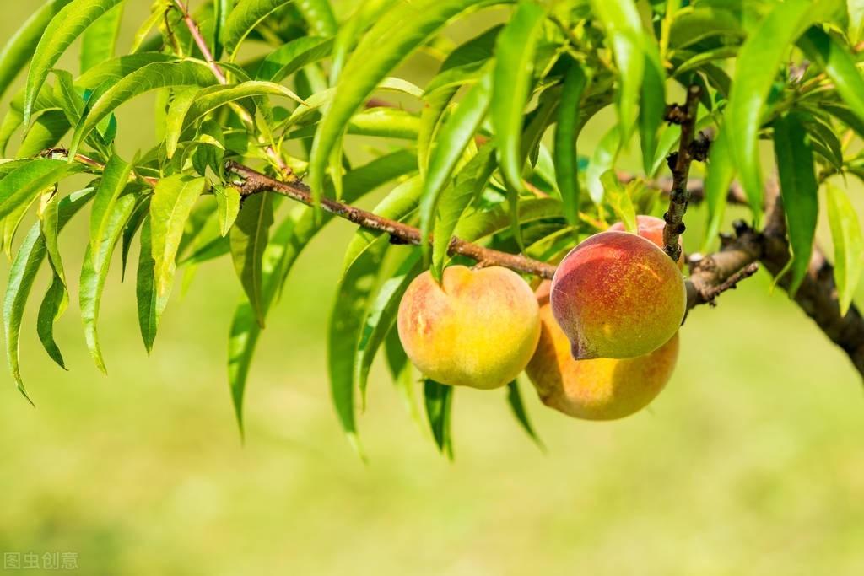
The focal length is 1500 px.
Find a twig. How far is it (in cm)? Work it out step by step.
Position in the image: (680, 176)
Opposite edges: (670, 255), (693, 84)
Size in the image = √((693 − 670)² + (255 − 84)²) = 173 px
True size ≈ 7.2 cm
Distance from the camera = focal length × true size ÷ size in the image = 1500 × 7.2 ÷ 173 = 62.4 cm
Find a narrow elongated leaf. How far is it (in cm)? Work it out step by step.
Position in the image: (285, 259)
Opposite edges: (228, 381), (402, 150)
Size in the image = √((402 − 228)² + (381 − 150)²) = 289 px
True size ≈ 15.9 cm
Distance from the camera = focal length × true size ÷ size in the image = 1500 × 15.9 ÷ 289 = 82.5 cm
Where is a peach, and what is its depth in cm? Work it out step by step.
Position in the image: (595, 374)
Opposite edges: (532, 359), (661, 389)
Size in the image = √((661 − 532)² + (389 − 359)²) = 132 px
True size ≈ 6.7 cm
Distance from the camera = focal length × true size ÷ size in the image = 1500 × 6.7 ÷ 132 = 76.1 cm
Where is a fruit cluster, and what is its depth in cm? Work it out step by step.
Position in the image: (558, 325)
Opposite edges: (400, 337), (683, 314)
Size in the image = √((683 − 400)² + (337 − 314)²) = 284 px
True size ≈ 13.3 cm
Distance from the camera = focal length × true size ÷ size in the image = 1500 × 13.3 ÷ 284 = 70.2 cm
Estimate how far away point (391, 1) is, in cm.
57.1
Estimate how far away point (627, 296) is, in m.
0.658
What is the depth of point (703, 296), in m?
0.763
